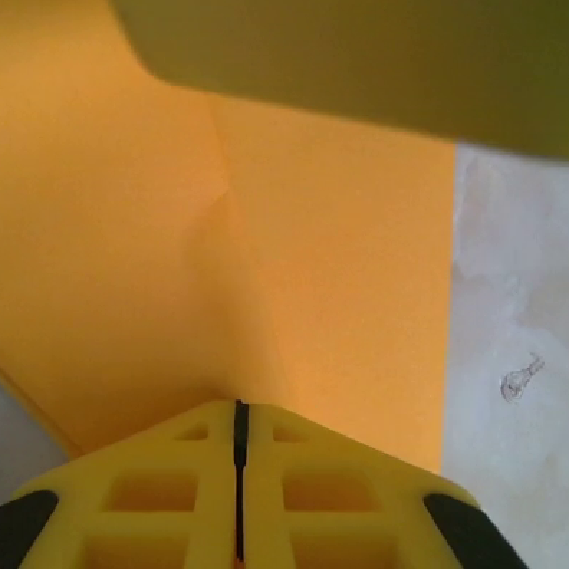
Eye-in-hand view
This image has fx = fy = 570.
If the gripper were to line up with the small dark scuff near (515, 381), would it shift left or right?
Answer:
right
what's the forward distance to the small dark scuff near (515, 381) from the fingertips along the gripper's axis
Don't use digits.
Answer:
three centimetres
